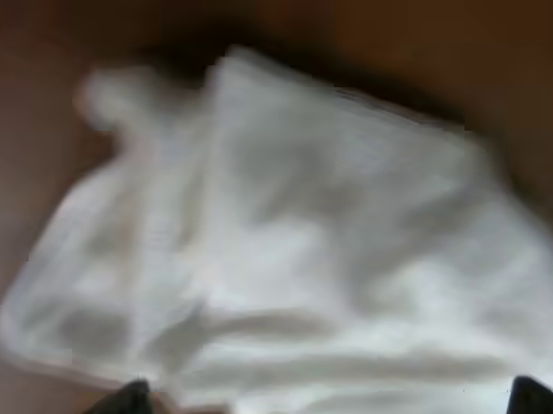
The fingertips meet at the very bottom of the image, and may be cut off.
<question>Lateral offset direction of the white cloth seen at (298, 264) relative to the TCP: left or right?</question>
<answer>left</answer>
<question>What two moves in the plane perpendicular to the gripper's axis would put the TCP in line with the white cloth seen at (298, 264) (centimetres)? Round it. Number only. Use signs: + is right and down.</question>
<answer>-2, 3</answer>
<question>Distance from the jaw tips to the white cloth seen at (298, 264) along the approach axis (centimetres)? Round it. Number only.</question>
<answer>12</answer>
